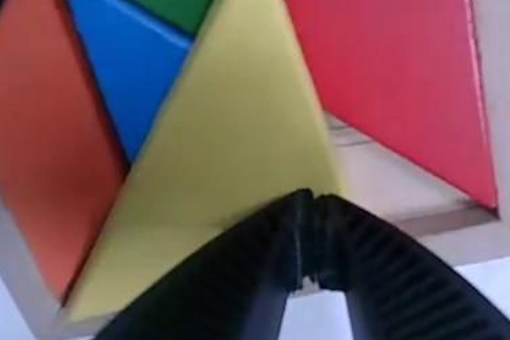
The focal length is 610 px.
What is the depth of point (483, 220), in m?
0.127
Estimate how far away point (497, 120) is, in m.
0.117
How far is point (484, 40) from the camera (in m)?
0.111
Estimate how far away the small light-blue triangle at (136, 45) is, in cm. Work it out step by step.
Physical size: about 1.7 cm
Endpoints: (91, 63), (175, 30)
Size in pixels = sqrt((175 - 91)^2 + (63 - 30)^2) = 90 px
Depth = focal length * physical size / size in pixels = 610 * 1.7 / 90 = 11.5 cm
